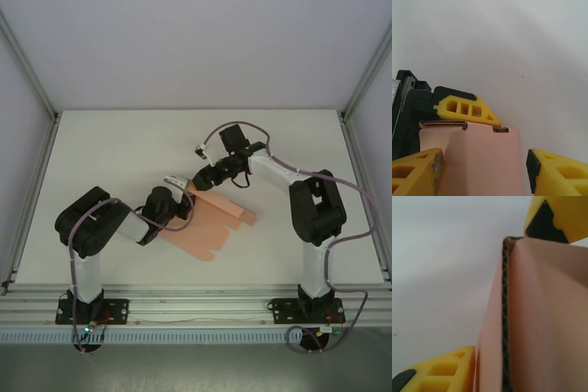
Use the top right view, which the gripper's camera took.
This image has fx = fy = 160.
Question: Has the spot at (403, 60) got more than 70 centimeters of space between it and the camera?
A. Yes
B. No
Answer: B

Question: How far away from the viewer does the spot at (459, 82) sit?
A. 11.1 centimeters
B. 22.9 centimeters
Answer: B

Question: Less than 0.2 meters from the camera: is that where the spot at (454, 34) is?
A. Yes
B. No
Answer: B

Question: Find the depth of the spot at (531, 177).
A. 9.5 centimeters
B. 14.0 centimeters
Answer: A

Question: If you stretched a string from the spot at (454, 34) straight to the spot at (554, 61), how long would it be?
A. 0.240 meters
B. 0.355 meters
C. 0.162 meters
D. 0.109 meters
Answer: C

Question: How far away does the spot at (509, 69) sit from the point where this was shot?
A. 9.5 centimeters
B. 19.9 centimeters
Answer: B

